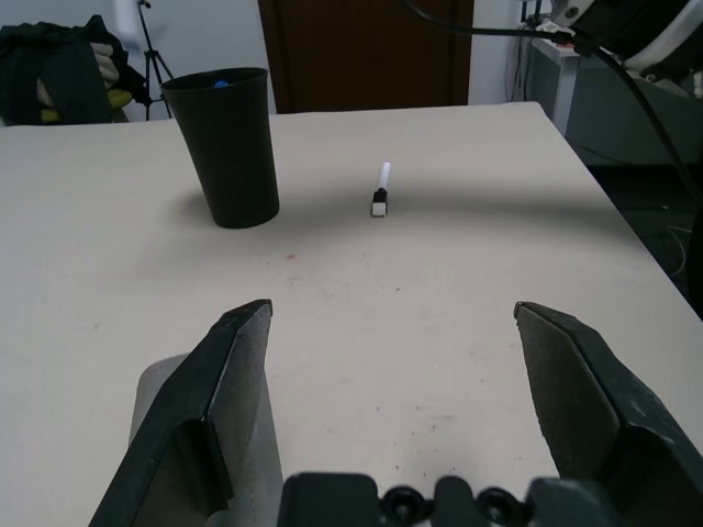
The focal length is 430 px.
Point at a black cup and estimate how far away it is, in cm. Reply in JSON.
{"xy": [223, 121], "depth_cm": 30.3}
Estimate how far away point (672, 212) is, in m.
1.603
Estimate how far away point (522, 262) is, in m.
0.283
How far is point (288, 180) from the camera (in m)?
0.443
